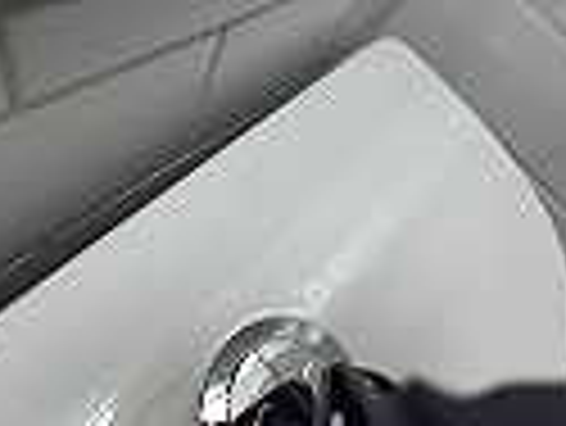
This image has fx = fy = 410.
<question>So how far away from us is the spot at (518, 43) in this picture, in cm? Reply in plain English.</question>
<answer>The estimated depth of the spot at (518, 43) from the camera is 32.9 cm.</answer>
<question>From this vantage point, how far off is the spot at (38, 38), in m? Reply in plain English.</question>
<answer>The depth of the spot at (38, 38) is 0.152 m.</answer>
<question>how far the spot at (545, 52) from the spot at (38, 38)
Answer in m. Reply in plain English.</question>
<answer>The real-world distance between the spot at (545, 52) and the spot at (38, 38) is approximately 0.341 m.</answer>
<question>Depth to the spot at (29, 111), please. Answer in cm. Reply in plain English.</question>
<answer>The spot at (29, 111) has a depth from the camera of 17.1 cm.</answer>
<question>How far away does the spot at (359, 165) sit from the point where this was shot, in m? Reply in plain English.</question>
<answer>The estimated depth of the spot at (359, 165) from the camera is 0.382 m.</answer>
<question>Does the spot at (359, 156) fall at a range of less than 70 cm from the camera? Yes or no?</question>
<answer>Yes</answer>
